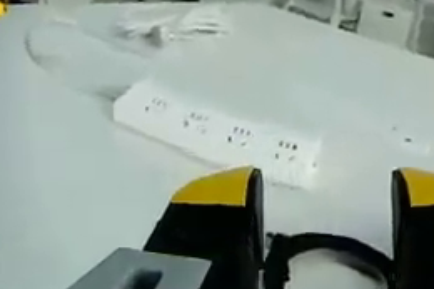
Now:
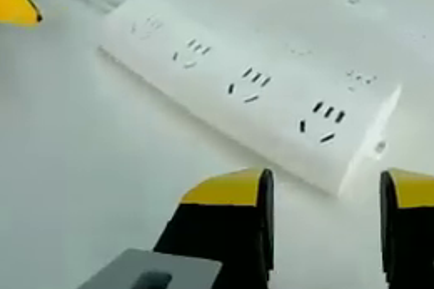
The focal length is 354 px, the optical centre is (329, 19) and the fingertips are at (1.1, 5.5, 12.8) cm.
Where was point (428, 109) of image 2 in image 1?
[339, 151]
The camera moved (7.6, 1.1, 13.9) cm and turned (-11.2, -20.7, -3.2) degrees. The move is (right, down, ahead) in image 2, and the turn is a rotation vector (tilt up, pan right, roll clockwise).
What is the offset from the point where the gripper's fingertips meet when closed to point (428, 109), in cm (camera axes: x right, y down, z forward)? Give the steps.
Match in image 1: (339, 151)
Lens distortion: too large to triangulate
Depth by eye ≈ 24.5 cm
Right of the camera ≈ 7.2 cm
Down from the camera ≈ 6.6 cm
From the fingertips = (right, down, depth) − fingertips = (7.2, 6.6, 24.5) − (1.1, 5.5, 12.8) = (6.1, 1.1, 11.7) cm
Between the fingers? no
